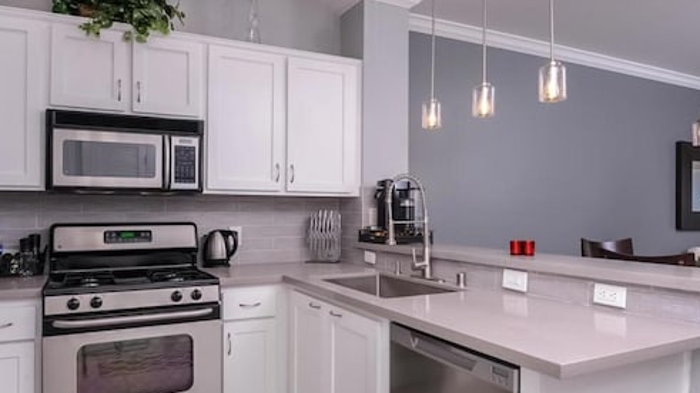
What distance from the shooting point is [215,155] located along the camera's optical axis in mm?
2816

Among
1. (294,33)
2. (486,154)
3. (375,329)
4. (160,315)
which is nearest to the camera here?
(375,329)

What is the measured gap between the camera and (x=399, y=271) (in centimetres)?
273

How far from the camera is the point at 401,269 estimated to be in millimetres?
2720

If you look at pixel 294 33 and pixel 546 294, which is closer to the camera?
pixel 546 294

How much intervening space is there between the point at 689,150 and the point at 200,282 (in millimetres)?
5380

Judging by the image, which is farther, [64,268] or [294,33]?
[294,33]

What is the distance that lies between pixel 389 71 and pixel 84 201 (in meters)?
2.01

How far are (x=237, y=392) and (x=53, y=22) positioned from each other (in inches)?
80.9

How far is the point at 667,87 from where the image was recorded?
5268 mm

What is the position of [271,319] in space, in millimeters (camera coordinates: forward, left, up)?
(2626, 416, -655)

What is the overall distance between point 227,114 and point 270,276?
37.8 inches

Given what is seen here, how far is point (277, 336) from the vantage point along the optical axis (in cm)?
263

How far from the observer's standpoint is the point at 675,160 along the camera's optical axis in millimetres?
5364

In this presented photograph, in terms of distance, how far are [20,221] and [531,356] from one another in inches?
103

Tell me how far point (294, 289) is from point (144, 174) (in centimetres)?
98

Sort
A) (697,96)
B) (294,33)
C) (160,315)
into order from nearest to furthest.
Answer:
1. (160,315)
2. (294,33)
3. (697,96)

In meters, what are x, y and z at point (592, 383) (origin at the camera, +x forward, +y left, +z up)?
(1.33, -0.65, -0.50)

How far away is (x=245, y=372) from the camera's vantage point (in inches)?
100

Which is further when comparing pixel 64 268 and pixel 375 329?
pixel 64 268

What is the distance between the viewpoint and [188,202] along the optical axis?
303cm

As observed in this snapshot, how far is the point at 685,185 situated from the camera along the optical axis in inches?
211

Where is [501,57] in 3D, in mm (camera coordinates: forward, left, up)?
(4145, -1238, 1138)
